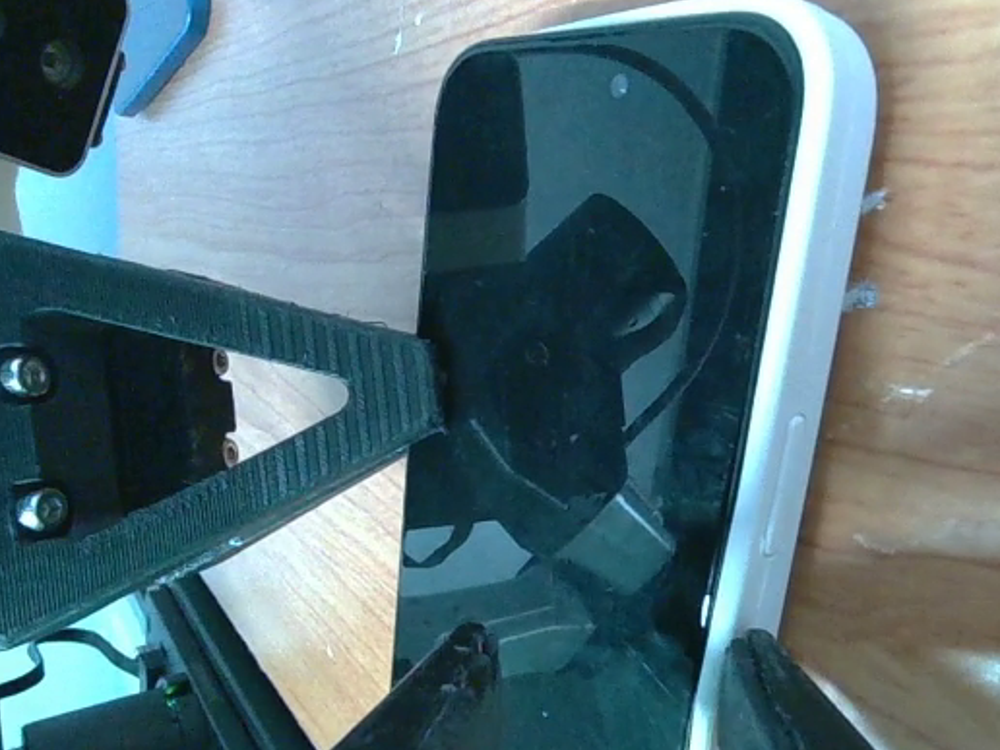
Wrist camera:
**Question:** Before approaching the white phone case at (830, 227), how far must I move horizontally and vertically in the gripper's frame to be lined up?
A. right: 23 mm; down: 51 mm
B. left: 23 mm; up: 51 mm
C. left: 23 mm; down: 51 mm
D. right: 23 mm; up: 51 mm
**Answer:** D

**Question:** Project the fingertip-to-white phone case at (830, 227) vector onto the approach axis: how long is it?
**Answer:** 13 mm

